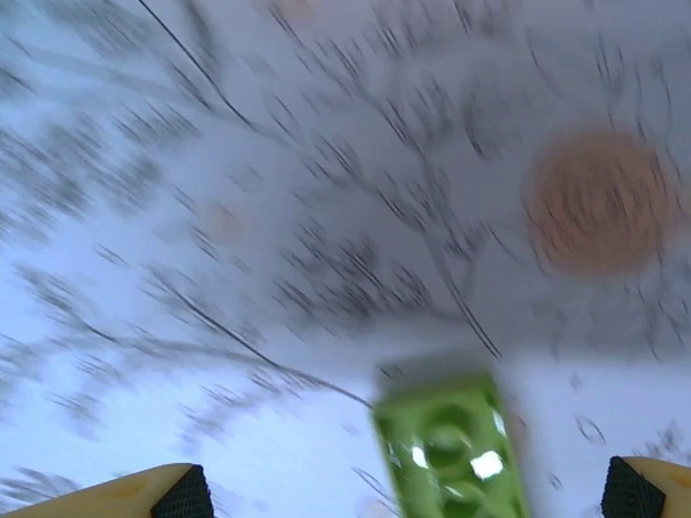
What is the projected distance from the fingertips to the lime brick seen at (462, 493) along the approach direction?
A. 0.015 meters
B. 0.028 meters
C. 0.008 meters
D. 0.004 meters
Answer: B
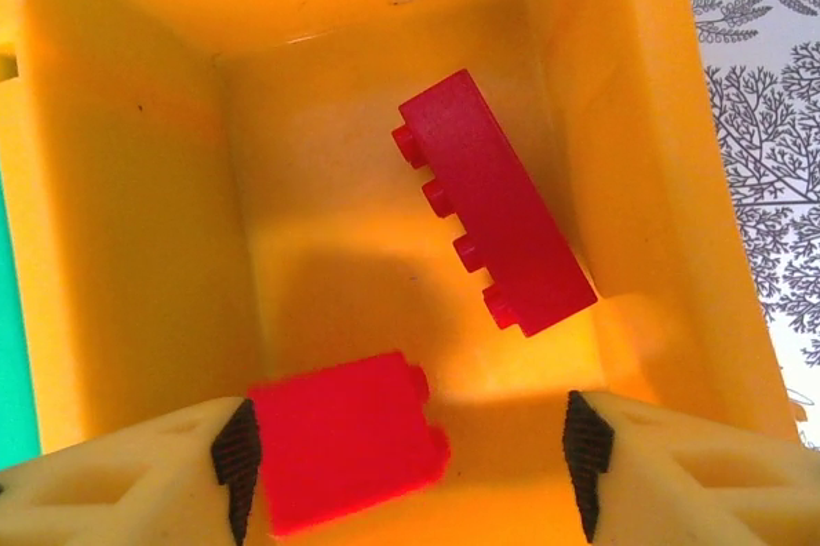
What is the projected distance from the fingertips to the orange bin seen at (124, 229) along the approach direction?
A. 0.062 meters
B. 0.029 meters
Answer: B
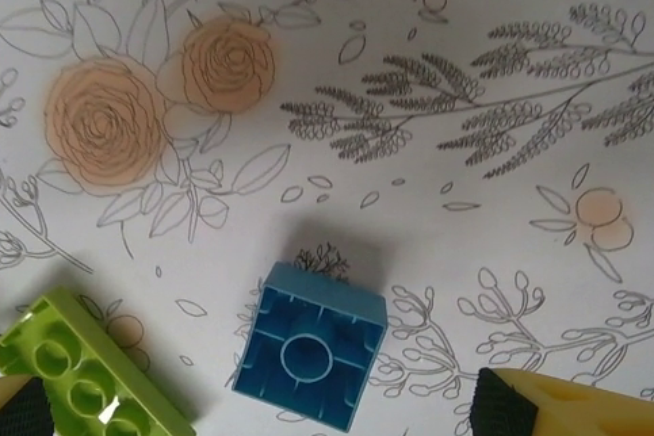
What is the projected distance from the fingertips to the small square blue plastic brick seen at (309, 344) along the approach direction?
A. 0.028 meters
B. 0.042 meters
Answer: B
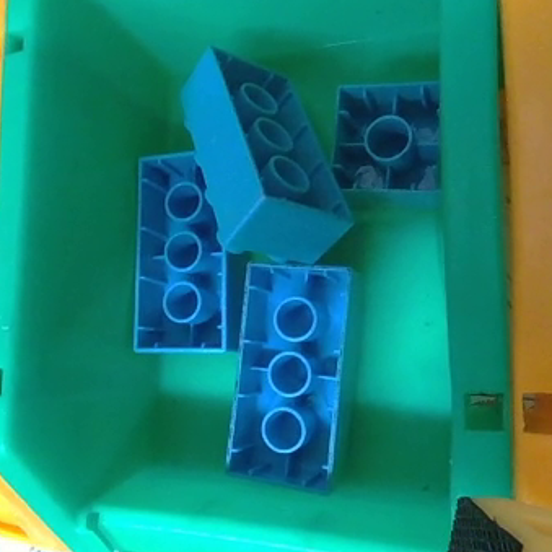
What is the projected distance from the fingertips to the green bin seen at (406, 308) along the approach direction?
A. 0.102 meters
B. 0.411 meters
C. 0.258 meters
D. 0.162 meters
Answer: A
